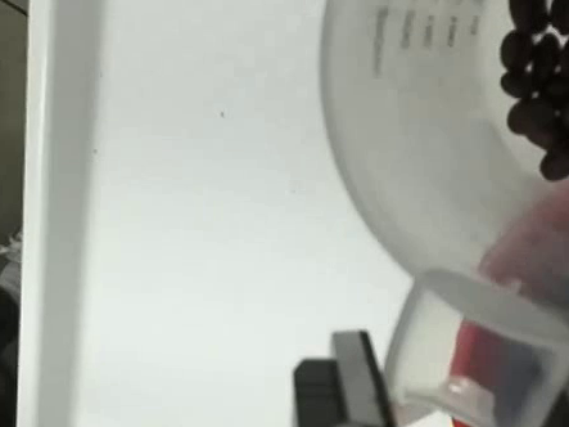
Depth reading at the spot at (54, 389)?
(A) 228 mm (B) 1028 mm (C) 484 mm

C

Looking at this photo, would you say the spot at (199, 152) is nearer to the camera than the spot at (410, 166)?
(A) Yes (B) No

B

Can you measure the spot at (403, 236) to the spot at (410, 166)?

22 mm

